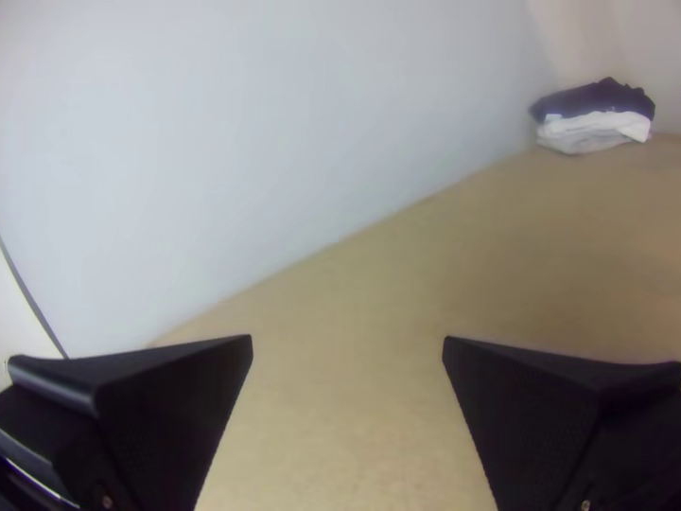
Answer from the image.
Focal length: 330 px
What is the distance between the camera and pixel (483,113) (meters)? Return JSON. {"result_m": 0.837}
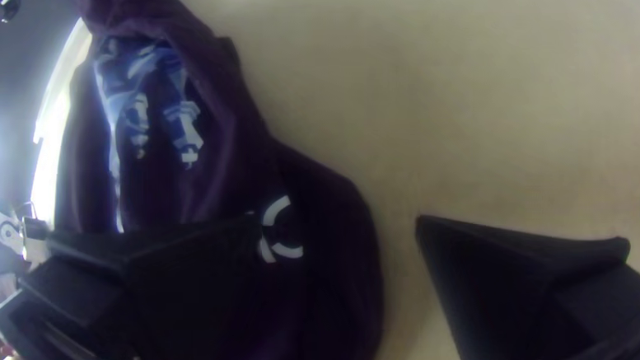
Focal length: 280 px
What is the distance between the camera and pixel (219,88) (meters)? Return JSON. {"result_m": 0.146}
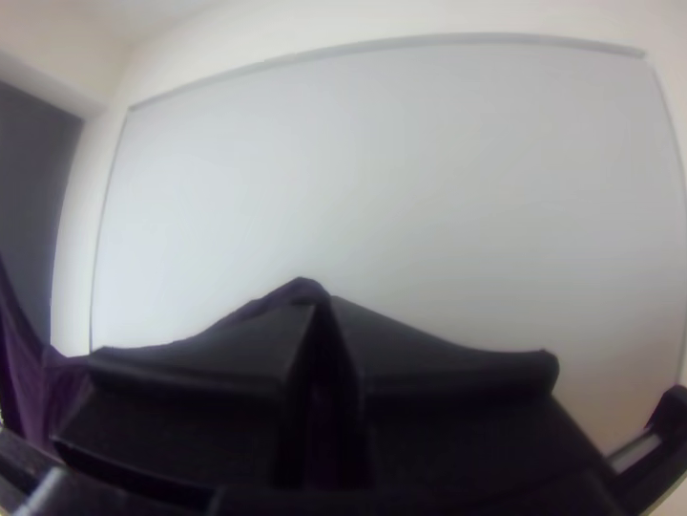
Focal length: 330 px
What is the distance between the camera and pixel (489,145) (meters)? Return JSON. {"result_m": 0.612}
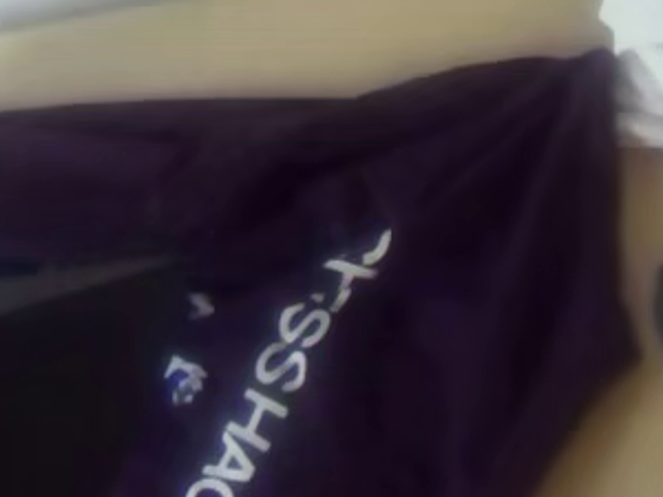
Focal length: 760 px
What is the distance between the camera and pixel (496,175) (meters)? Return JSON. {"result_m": 0.354}
